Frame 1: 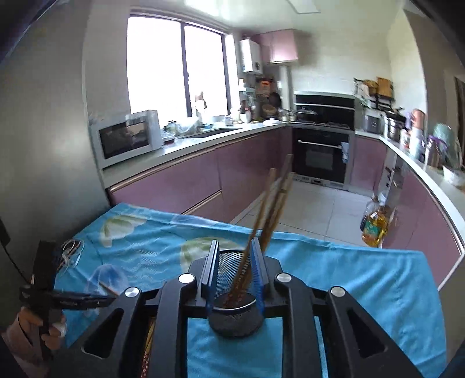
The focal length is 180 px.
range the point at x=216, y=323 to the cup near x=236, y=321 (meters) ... 0.04
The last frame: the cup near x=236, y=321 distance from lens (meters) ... 0.17
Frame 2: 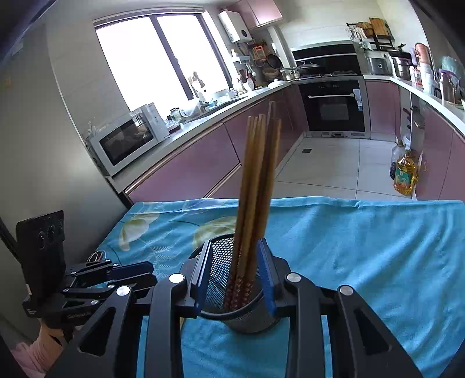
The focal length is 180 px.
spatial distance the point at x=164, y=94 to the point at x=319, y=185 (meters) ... 1.63
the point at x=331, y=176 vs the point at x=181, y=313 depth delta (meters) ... 1.35
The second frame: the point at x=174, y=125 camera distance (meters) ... 1.17
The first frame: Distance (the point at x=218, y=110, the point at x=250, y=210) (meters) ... 1.36
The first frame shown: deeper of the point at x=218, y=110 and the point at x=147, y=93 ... point at x=218, y=110
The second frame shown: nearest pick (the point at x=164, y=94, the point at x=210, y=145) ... point at x=210, y=145
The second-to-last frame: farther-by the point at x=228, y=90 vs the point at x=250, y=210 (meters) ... 0.29
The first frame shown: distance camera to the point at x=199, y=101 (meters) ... 1.37
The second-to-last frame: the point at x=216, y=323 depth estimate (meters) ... 0.19
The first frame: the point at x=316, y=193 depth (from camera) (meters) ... 2.03
